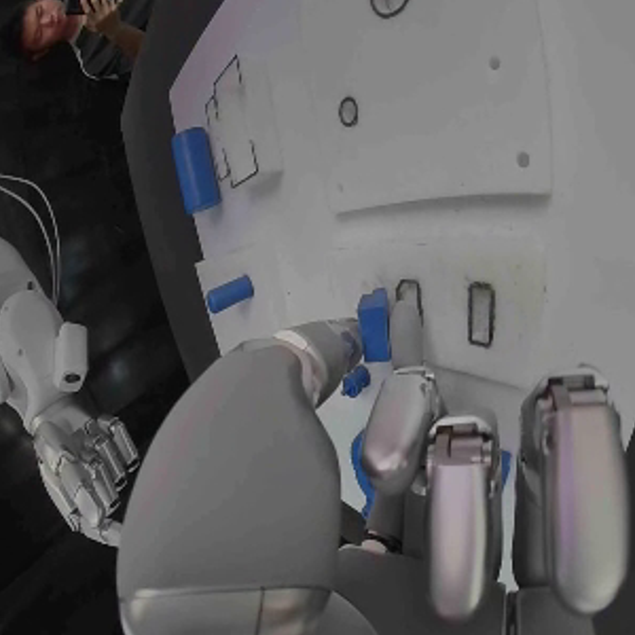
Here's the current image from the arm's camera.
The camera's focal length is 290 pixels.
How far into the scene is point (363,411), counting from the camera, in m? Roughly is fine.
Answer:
0.20
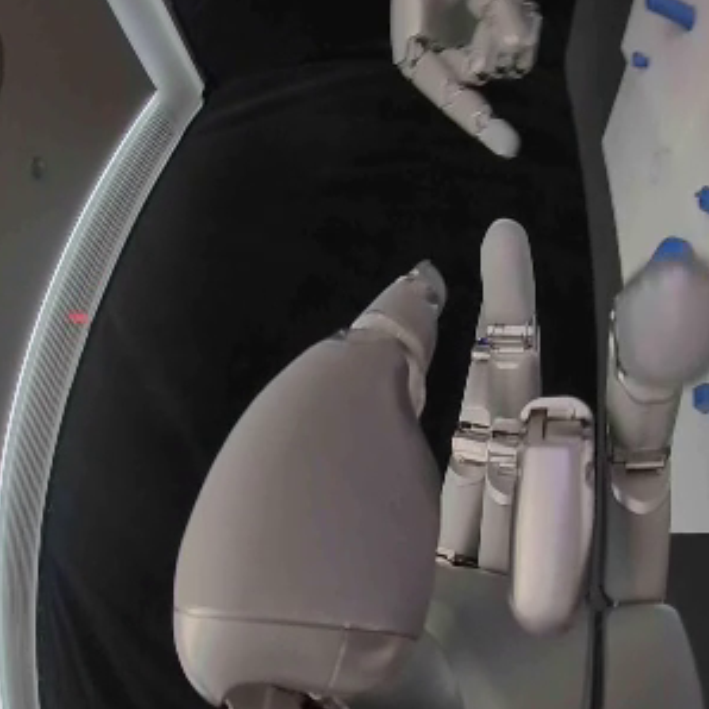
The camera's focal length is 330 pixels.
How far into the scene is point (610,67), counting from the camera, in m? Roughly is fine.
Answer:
0.26
